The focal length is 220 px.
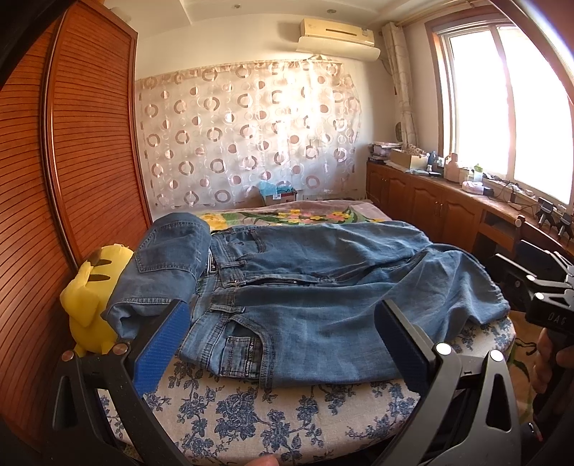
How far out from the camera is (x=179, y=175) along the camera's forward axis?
6.217 feet

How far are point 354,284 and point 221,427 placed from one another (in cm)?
28.7

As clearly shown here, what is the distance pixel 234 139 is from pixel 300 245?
1729mm

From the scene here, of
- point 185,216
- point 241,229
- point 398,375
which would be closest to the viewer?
point 398,375

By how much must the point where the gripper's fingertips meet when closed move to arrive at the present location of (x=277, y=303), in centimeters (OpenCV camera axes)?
(-0.6, 5.5, 17.9)

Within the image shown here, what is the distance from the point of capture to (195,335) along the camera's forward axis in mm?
251

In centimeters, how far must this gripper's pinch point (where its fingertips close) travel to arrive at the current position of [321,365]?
14.4

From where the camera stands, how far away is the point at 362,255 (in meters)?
0.396

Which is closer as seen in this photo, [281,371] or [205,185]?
[281,371]

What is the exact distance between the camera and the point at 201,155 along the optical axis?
1.850 m

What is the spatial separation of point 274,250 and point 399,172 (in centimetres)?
167.0

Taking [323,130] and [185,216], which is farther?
[323,130]

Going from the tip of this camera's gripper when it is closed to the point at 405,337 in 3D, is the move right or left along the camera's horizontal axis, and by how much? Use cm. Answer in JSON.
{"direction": "right", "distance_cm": 4.9}

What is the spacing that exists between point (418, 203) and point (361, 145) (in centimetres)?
90.7

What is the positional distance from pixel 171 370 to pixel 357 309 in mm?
268

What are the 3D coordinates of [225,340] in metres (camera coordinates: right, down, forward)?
(-0.072, 0.126, 0.256)

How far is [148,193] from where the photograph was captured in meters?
1.905

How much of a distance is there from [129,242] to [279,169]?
58.96 inches

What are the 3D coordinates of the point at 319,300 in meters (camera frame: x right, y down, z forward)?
(0.054, 0.087, 0.312)

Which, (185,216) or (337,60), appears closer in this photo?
(185,216)

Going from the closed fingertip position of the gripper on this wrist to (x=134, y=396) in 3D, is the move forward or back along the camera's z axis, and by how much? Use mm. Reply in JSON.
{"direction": "back", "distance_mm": 90}

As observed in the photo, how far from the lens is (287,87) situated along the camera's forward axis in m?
1.694

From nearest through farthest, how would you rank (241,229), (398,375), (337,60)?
(398,375) → (241,229) → (337,60)

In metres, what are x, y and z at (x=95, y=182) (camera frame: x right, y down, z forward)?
(-0.776, -0.244, 0.655)

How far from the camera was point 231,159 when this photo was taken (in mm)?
1918

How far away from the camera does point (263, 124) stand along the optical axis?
1.831m

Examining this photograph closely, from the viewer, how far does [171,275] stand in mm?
324
